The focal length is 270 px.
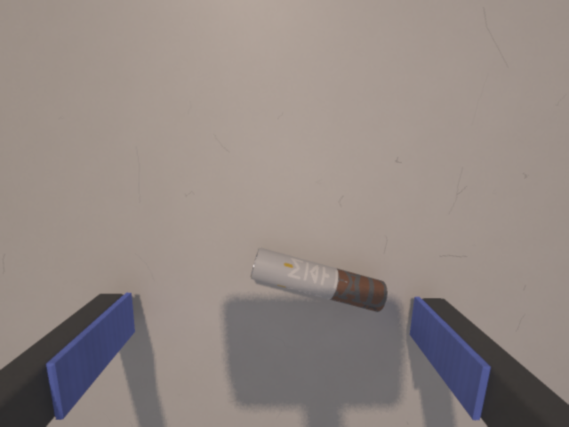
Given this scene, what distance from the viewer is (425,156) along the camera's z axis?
8.8 centimetres

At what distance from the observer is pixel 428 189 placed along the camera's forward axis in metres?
0.090

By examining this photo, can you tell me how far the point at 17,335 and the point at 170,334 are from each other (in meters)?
0.055

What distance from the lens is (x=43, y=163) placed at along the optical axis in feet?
0.283

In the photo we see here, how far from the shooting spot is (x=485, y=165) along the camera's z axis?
0.088 metres

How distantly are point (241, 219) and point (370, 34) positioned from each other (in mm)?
68

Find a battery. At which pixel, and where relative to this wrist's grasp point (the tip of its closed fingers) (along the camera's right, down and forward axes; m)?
(319,280), offset (0.014, -0.014, -0.010)

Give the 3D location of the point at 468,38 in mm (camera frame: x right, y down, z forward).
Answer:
(54, -51, 80)

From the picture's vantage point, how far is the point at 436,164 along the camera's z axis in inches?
3.47

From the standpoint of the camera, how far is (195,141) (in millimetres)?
86

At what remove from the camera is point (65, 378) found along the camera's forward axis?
64 millimetres

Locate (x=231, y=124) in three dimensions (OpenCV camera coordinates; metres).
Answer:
(-0.016, -0.028, 0.085)

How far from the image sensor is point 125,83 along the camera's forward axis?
0.082 meters
